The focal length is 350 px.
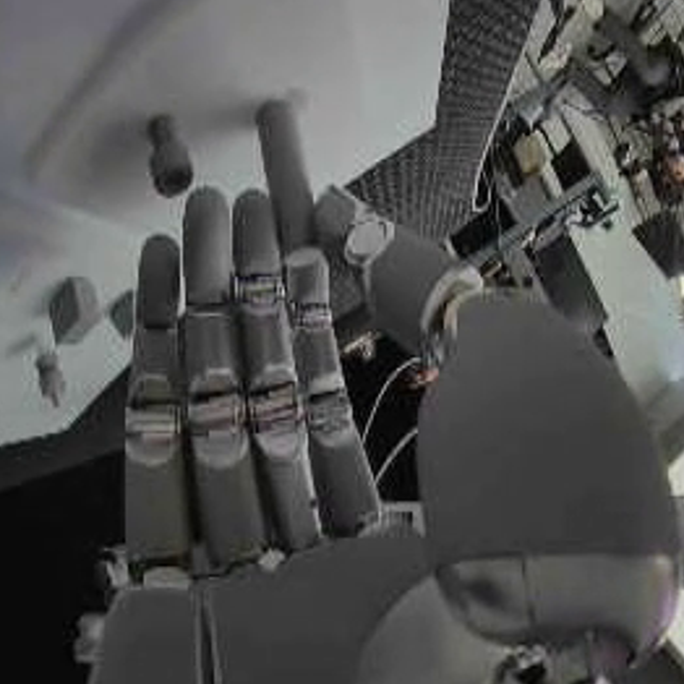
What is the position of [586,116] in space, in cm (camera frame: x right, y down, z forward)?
(181.5, -138.1, 201.9)

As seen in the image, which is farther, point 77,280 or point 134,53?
point 77,280

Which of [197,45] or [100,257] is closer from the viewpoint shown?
[197,45]

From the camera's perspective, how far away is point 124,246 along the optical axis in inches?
5.94

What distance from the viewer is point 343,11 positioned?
0.360 ft

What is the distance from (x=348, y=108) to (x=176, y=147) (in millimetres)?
96

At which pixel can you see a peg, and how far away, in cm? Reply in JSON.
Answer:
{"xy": [168, 155], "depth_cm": 9.8}

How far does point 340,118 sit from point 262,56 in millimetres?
65

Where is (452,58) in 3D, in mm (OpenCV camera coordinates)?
(62, -134, 173)

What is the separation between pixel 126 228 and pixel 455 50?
0.619 ft

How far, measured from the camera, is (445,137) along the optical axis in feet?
0.860

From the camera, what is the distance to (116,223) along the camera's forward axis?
13.6 cm

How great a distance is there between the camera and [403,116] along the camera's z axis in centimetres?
19.7

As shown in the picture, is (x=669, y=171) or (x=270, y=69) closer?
(x=270, y=69)

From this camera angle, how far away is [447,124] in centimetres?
24.3

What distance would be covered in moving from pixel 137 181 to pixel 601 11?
8.144ft

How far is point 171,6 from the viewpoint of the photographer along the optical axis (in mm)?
76

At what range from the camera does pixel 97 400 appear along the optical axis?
0.961 ft
